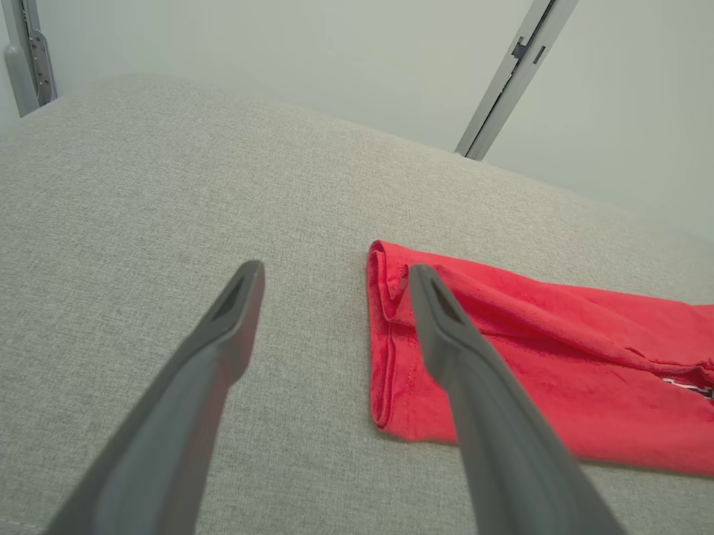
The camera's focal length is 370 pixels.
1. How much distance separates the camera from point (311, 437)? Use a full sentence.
The z-distance from the camera to point (311, 437) is 7.6 inches.
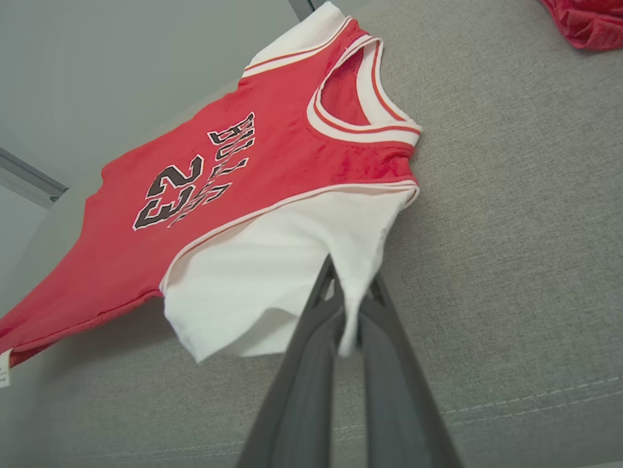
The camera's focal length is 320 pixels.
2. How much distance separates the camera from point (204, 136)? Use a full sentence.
The z-distance from the camera to point (204, 136) is 15.4 inches.
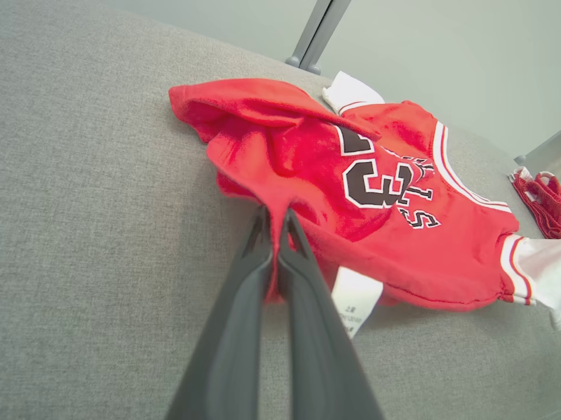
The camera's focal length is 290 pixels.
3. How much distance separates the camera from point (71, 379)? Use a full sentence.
The z-distance from the camera to point (71, 379) is 5.4 inches.
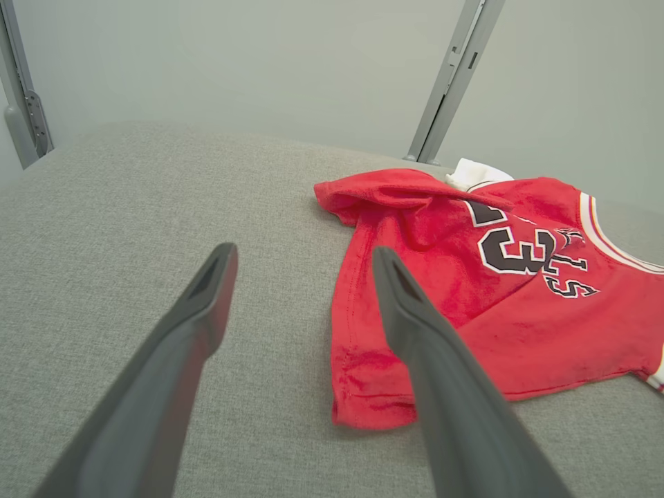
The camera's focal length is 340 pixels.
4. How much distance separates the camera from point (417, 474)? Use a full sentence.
The z-distance from the camera to point (417, 474) is 8.4 inches.
